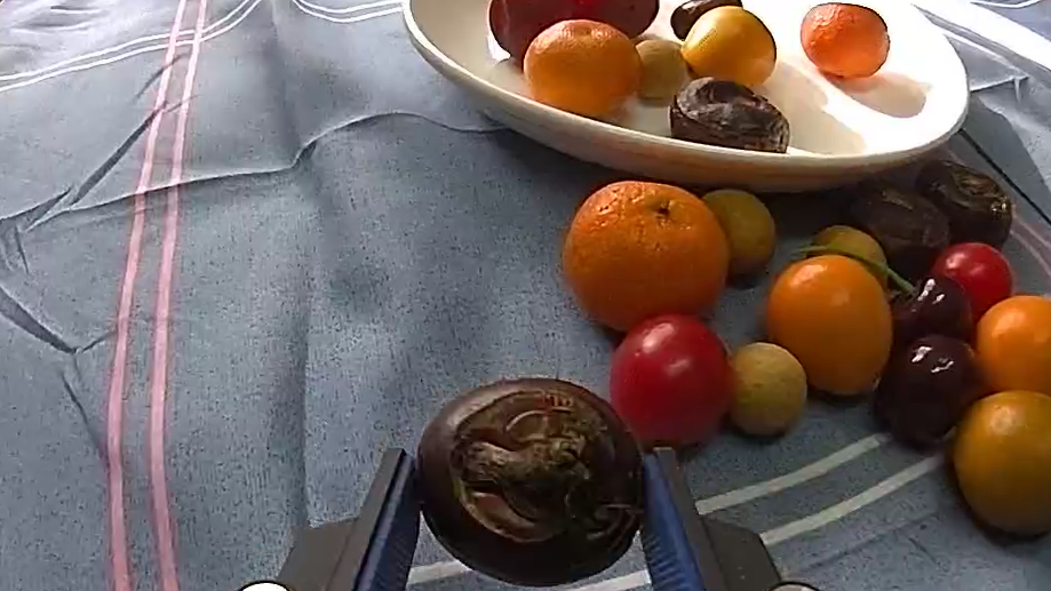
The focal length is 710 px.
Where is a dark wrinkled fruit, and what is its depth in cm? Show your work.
Position in the image: (531, 466)
Edges: (522, 380), (538, 585)
Apparent size = √((538 − 522)² + (585 − 380)²) = 206 px
Real size ≈ 3.5 cm
Distance = focal length × real size / apparent size = 710 × 3.5 / 206 = 12.1 cm
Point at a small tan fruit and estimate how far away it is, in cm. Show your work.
Position in the image: (765, 378)
Edges: (766, 437), (770, 343)
Apparent size = √((770 − 766)² + (437 − 343)²) = 94 px
Real size ≈ 2.4 cm
Distance = focal length × real size / apparent size = 710 × 2.4 / 94 = 18.1 cm
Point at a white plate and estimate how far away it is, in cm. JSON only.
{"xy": [849, 132], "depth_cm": 26.7}
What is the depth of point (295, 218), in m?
0.234
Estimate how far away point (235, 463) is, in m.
0.167
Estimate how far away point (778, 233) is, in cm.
23.0
